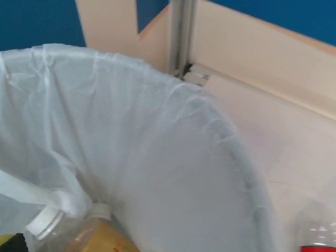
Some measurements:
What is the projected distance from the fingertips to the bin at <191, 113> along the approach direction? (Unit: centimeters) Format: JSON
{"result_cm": 13.0}
